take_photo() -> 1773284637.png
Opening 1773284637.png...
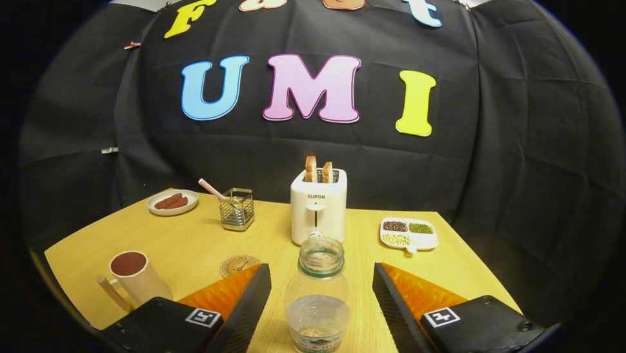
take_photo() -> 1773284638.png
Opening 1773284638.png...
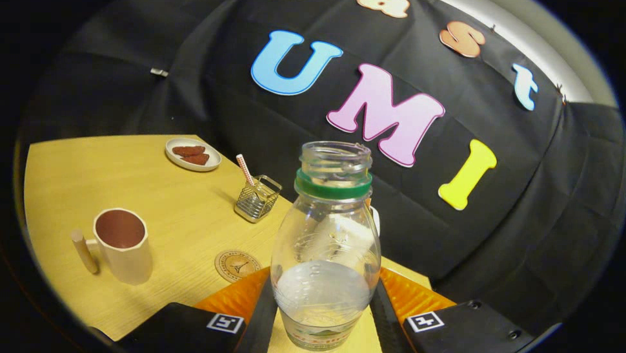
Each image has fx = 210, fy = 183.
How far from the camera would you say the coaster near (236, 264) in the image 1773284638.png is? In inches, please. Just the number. 13.1
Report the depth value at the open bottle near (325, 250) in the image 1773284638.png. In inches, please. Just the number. 3.5
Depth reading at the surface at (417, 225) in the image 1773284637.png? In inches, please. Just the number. 20.8
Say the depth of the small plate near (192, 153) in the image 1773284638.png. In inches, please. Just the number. 26.5
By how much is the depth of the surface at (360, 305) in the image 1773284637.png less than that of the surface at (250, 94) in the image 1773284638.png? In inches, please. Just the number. 19.6
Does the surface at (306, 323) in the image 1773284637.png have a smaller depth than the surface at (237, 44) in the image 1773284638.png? Yep.
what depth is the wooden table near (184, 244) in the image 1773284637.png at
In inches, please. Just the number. 16.1
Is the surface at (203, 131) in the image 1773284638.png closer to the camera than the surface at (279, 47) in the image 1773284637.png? Nope.
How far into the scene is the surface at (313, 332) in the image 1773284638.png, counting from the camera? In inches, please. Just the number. 3.8
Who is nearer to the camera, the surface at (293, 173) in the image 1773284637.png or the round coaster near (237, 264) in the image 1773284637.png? round coaster near (237, 264) in the image 1773284637.png
